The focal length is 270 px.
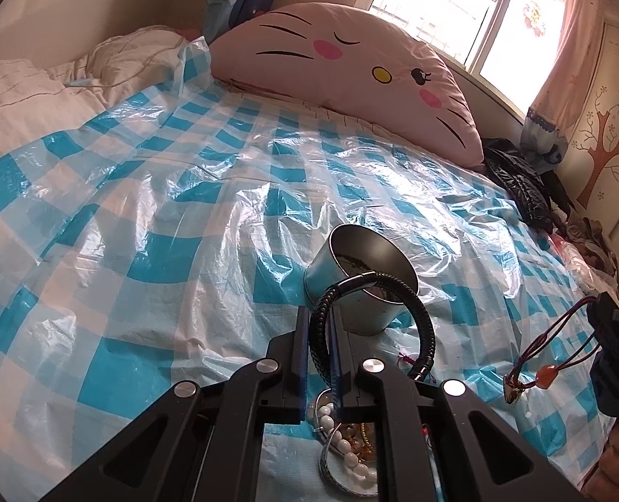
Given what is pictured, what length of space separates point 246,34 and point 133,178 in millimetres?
695

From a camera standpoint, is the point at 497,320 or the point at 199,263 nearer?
the point at 199,263

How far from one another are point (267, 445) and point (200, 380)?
2.26 inches

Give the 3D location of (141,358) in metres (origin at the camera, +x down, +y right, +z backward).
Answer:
(0.070, -0.108, -0.136)

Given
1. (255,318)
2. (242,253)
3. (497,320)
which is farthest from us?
(497,320)

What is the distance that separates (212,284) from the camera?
7.59 inches

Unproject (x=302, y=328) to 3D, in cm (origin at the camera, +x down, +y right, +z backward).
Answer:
(3.2, -0.3, -10.5)

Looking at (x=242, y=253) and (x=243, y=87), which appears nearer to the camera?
(x=242, y=253)

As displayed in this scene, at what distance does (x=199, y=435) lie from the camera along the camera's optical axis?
5.8 cm

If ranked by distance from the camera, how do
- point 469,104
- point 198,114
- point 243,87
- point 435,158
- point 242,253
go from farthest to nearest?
point 469,104 > point 435,158 > point 243,87 > point 198,114 > point 242,253

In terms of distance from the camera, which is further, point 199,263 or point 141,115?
point 141,115

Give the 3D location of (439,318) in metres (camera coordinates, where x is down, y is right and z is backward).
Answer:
(0.076, 0.145, -0.266)

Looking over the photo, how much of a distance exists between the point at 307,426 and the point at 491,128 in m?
1.472

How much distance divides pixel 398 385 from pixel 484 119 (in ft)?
4.716

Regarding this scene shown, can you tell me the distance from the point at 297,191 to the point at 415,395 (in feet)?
1.056

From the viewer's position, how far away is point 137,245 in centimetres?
19.7

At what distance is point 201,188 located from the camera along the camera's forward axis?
283mm

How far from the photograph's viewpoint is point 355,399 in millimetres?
68

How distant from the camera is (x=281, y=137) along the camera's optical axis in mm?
541

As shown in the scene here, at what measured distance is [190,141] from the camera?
1.227 feet

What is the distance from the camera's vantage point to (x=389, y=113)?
78.3 cm

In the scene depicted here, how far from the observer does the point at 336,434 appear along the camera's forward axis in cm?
13.6

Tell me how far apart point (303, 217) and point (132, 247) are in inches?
7.56
